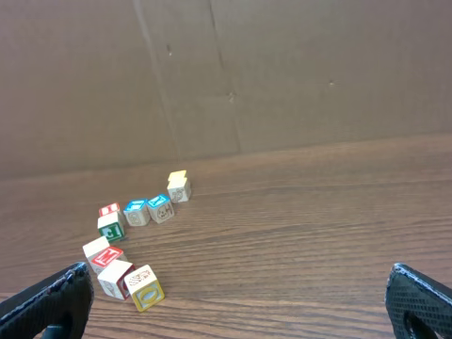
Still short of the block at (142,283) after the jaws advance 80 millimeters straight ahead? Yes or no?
yes
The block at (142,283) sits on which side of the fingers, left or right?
left
